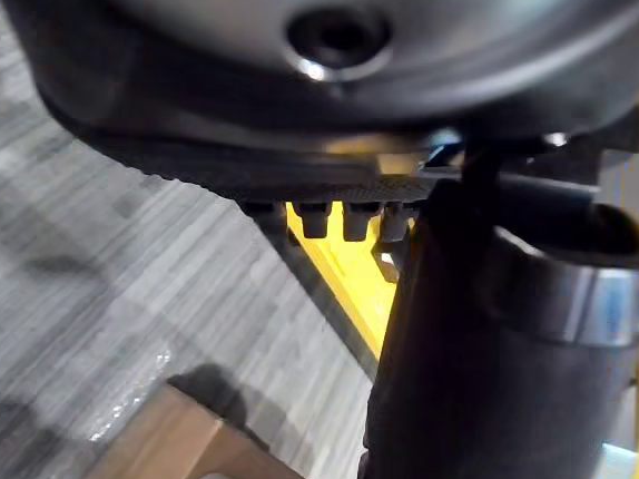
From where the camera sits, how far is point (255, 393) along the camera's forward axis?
0.898 metres

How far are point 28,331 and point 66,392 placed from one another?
12.3 centimetres

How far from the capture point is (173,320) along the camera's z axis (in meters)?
0.714

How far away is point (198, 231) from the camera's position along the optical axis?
75.5 centimetres

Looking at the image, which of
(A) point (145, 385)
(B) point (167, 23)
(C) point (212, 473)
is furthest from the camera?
(A) point (145, 385)

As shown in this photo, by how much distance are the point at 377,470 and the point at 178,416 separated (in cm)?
61.8

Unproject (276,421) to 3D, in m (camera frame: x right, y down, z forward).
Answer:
(-0.128, 0.544, 0.969)

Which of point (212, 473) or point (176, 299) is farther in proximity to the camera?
point (176, 299)

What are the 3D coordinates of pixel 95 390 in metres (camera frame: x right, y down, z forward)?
(-0.406, 0.274, 0.608)

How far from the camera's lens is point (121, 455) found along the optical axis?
1.866ft

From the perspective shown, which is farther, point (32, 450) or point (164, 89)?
point (32, 450)

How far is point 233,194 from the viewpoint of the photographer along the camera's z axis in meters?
0.086

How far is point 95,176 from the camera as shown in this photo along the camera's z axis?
619 millimetres

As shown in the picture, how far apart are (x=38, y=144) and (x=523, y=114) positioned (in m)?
0.720

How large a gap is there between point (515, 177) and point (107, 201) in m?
0.716

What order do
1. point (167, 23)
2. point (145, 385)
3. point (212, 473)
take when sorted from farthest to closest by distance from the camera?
point (145, 385), point (212, 473), point (167, 23)

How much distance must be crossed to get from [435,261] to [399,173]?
0.062 ft

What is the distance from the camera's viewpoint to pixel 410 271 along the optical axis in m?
0.064

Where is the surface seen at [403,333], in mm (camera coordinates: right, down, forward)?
(16, 18, 63)

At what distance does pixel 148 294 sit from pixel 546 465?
0.738m

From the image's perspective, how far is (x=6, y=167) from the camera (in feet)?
1.765

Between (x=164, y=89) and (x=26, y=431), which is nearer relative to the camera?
(x=164, y=89)

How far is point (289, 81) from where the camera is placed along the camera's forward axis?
4.8 cm
